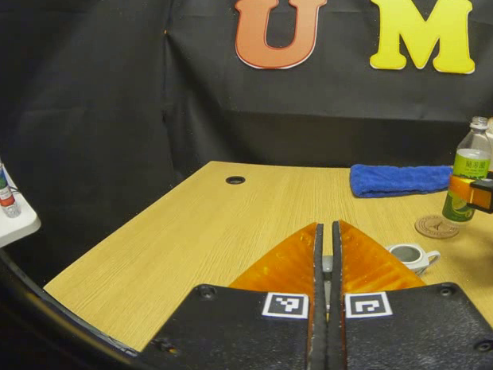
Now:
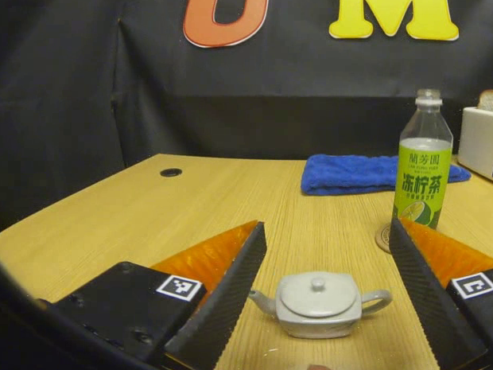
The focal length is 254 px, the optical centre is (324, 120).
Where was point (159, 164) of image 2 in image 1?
[220, 171]
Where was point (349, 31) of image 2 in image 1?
[386, 63]
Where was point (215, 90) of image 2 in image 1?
[269, 107]
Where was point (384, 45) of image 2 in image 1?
[414, 76]
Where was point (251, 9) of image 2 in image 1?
[301, 35]
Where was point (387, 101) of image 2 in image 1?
[415, 123]
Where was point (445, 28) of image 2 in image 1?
[464, 63]
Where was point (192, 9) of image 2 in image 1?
[242, 29]
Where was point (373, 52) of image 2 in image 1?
[405, 81]
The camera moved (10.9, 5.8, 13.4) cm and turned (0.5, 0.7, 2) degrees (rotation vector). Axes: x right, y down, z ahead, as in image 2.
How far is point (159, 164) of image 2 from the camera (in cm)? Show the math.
In image 1: (220, 171)
Lens distortion: too large to triangulate
Depth ≈ 54.3 cm
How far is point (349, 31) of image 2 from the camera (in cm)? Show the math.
In image 1: (386, 63)
Lens distortion: too large to triangulate
Depth ≈ 59.4 cm
